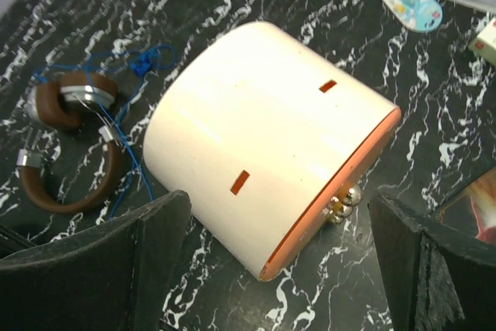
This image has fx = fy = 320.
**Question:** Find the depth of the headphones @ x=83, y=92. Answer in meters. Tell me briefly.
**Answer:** The headphones @ x=83, y=92 is at a depth of 0.497 m.

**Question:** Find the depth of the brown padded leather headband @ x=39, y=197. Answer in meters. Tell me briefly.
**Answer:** The brown padded leather headband @ x=39, y=197 is at a depth of 0.488 m.

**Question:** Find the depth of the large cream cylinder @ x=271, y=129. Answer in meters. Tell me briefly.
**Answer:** The large cream cylinder @ x=271, y=129 is at a depth of 0.265 m.

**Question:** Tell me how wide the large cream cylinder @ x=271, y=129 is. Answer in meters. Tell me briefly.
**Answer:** The width of the large cream cylinder @ x=271, y=129 is 0.174 m.

